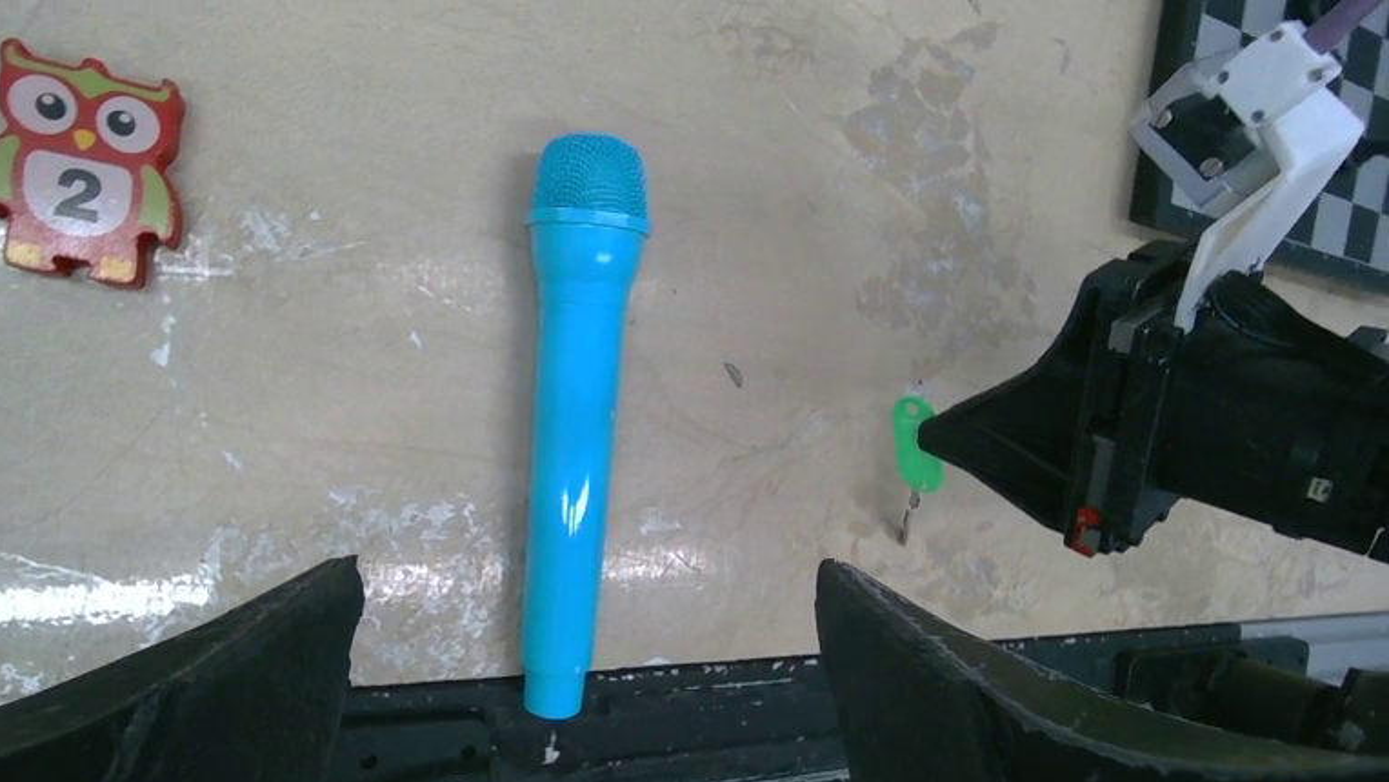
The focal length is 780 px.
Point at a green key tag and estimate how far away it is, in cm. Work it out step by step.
Location: (920, 468)
Endpoints: (908, 395), (924, 491)
Size in pixels = √((924 - 908)² + (491 - 395)²) = 97 px
True size ≈ 4.8 cm
Depth = focal length · true size / size in pixels = 780 · 4.8 / 97 = 38.6 cm
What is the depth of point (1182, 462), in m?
0.249
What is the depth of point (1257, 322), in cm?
24.1
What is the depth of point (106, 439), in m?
0.275
